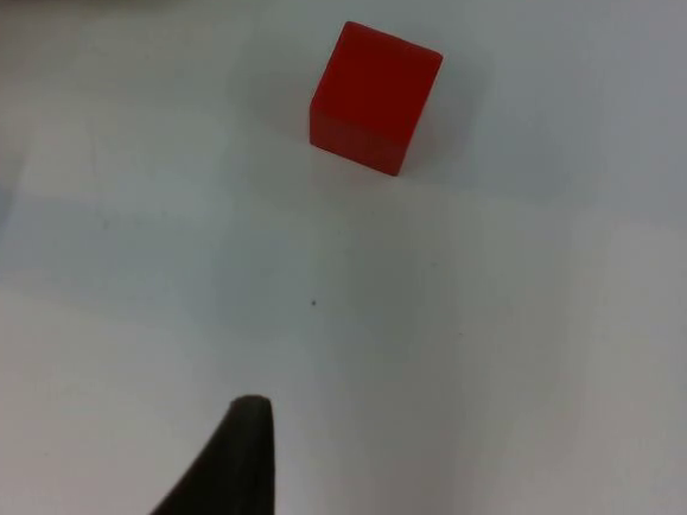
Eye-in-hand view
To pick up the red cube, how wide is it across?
Roughly 4.9 centimetres.
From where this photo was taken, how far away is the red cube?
Depth: 32.8 centimetres.
